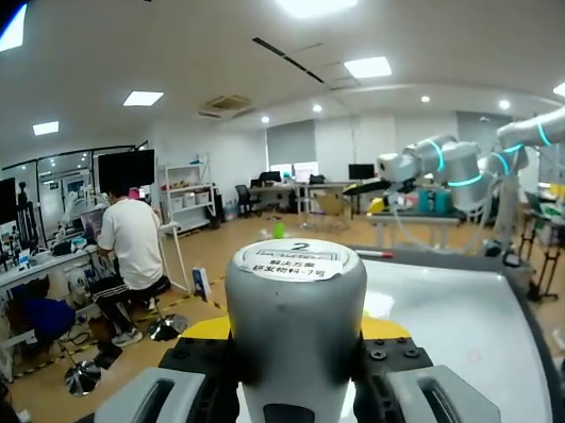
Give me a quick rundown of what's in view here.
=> It's a bright open lab or office with a wood-toned floor, and a labelled grey gripper body fills the foreground over a glossy white tabletop. A person in a white T-shirt sits at a cluttered desk on the left, facing away. Robot arms with glowing cyan rings are on the right, with shelving and more desks toward the back.
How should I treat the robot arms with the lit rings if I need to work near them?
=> Assume they're powered and could move, so stop them safely before reaching in.
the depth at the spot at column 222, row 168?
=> 5.45 m from the camera.
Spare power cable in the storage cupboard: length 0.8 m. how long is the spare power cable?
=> The spare power cable is 0.8 m long.
